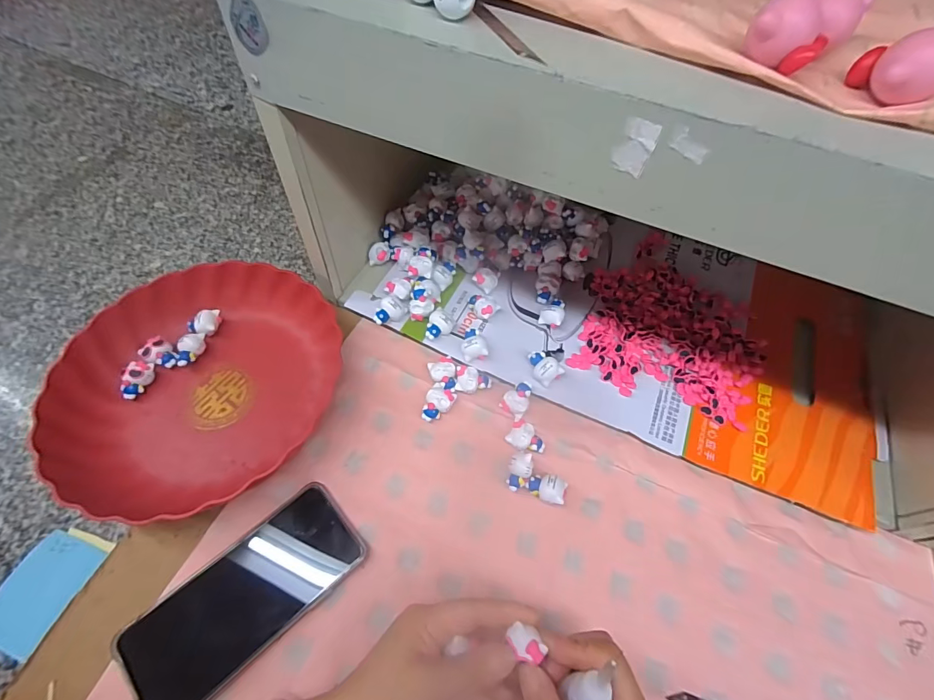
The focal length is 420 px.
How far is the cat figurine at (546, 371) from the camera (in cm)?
41.3
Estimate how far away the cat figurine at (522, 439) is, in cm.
38.3
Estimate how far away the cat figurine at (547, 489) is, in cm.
36.4
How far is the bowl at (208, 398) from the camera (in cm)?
38.8
